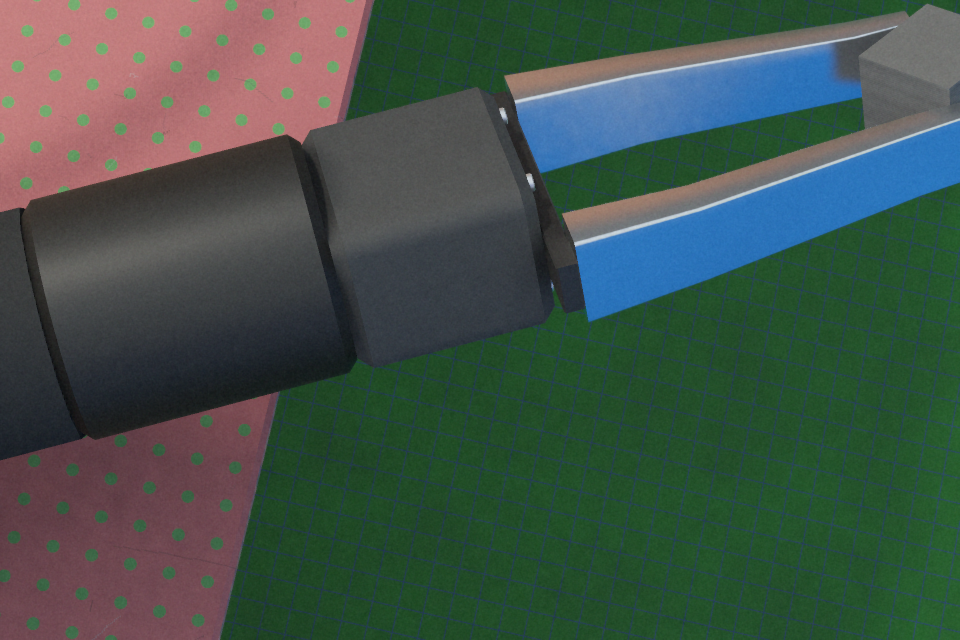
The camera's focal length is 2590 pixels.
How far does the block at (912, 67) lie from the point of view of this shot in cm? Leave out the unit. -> 70.5
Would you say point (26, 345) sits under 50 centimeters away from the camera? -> Nope
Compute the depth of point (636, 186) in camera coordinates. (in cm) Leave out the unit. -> 146.4
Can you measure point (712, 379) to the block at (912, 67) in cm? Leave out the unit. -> 74.8
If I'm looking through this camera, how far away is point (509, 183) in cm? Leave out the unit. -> 68.1
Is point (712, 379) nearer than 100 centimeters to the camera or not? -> Nope
